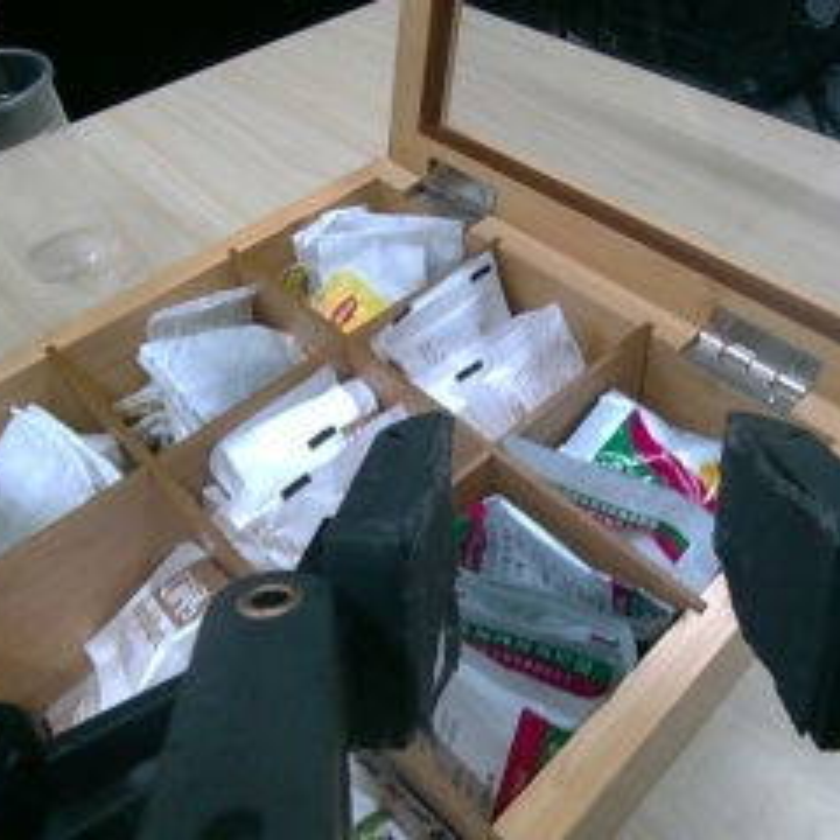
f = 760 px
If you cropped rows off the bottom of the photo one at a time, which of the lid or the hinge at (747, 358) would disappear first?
the hinge
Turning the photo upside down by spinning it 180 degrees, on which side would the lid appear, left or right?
left
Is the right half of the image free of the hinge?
no
